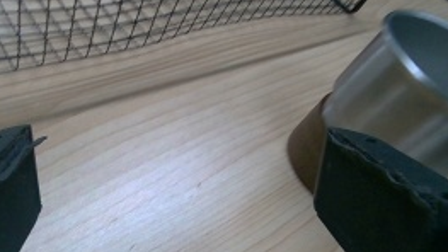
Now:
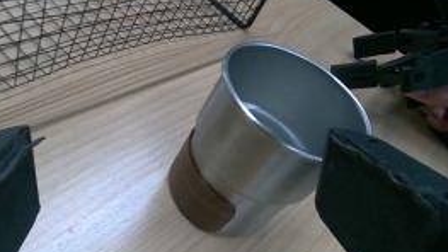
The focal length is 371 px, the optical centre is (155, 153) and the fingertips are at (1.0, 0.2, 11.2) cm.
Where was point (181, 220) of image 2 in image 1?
[302, 189]
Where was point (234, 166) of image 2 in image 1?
[382, 132]
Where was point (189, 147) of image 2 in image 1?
[320, 116]
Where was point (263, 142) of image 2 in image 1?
[426, 104]
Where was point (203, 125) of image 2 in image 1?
[348, 91]
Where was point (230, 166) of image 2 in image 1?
[379, 130]
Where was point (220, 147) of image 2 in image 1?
[368, 111]
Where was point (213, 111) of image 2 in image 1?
[366, 75]
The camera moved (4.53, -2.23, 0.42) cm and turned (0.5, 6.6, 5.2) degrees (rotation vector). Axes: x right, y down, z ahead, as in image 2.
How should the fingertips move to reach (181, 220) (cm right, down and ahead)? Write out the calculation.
Match in image 1: (302, 189)
Lens distortion: small
Corrected for the turn = (302, 189) rotated by (-0.5, -6.6, -5.2) degrees = (257, 180)
Shift in x = 257 - 181 = 76 px
Pixels from centre = 257 - 155 = 102 px
Depth = (focal length * move right - pixels from centre * move ahead) / shift = (371 * 4.53 - 102 * 0.42) / 76 = (1680.63 - 42.84) / 76 = 1637.79 / 76 = 21.5 cm
Right of the camera = (x - centre x) * depth / focal length = (181 - 155) * 21.5 / 371 = 1.5 cm
Down from the camera = (y - centre y) * depth / focal length = (220 - 153) * 21.5 / 371 = 3.9 cm
Offset = (right, down, depth) - fingertips = (1.5, 3.9, 21.5) - (1.0, 0.2, 11.2) = (0.5, 3.7, 10.3) cm
Between the fingers? no
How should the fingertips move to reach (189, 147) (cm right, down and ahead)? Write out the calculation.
Match in image 1: (320, 116)
Lens distortion: small
Corrected for the turn = (320, 116) rotated by (-0.5, -6.6, -5.2) degrees = (267, 108)
Shift in x = 267 - 189 = 78 px
Pixels from centre = 267 - 155 = 112 px
Depth = (focal length * move right - pixels from centre * move ahead) / shift = (371 * 4.53 - 112 * 0.42) / 78 = (1680.63 - 47.04) / 78 = 1633.59 / 78 = 20.9 cm
Right of the camera = (x - centre x) * depth / focal length = (189 - 155) * 20.9 / 371 = 1.9 cm
Down from the camera = (y - centre y) * depth / focal length = (147 - 153) * 20.9 / 371 = -0.3 cm
Offset = (right, down, depth) - fingertips = (1.9, -0.3, 20.9) - (1.0, 0.2, 11.2) = (0.9, -0.5, 9.7) cm
Between the fingers? no
